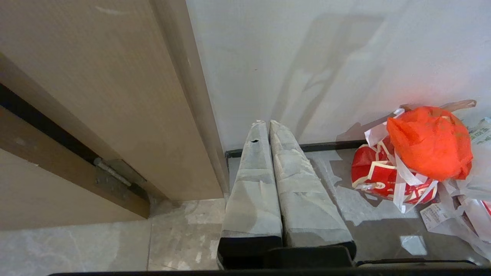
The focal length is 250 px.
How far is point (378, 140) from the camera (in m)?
0.71
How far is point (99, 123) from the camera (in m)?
0.40
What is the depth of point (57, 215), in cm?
67.0
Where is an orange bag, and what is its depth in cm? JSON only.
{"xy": [428, 133], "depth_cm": 59.7}
